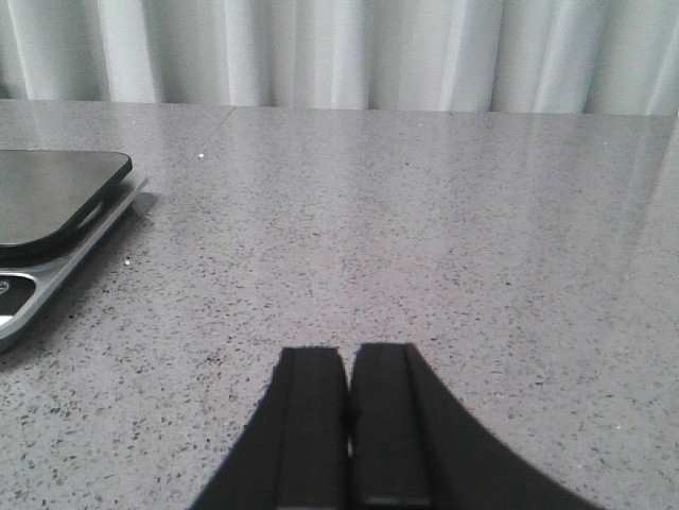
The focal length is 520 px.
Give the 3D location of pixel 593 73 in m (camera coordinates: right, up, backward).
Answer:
(0.328, 0.215, -0.672)

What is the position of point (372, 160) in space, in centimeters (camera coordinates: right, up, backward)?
(3.5, 7.7, -49.3)

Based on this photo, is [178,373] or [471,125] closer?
[178,373]

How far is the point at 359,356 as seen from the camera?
0.344 feet

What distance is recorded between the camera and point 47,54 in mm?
656

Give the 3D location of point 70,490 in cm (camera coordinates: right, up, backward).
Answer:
(-9.1, -8.4, -18.0)

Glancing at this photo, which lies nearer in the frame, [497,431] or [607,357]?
[497,431]

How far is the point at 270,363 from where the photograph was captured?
23.8cm

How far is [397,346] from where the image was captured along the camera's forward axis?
4.28 inches

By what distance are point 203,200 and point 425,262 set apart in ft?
0.595

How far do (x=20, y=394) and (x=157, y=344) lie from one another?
0.057 metres

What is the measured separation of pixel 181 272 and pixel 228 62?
428 millimetres

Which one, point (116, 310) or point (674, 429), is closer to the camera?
point (674, 429)

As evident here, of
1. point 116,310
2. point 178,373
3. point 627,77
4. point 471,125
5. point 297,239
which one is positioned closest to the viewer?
point 178,373

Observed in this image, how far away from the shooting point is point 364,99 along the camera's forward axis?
67.8 centimetres

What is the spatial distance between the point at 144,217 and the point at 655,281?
0.331 m

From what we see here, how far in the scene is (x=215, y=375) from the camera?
0.230 m

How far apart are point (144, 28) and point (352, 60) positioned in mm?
253

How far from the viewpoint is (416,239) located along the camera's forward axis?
0.350m

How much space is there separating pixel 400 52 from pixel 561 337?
50.4cm

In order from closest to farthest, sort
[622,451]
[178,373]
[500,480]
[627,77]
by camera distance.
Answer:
[500,480] < [622,451] < [178,373] < [627,77]

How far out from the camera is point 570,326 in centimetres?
26.8

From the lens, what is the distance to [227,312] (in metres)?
0.272
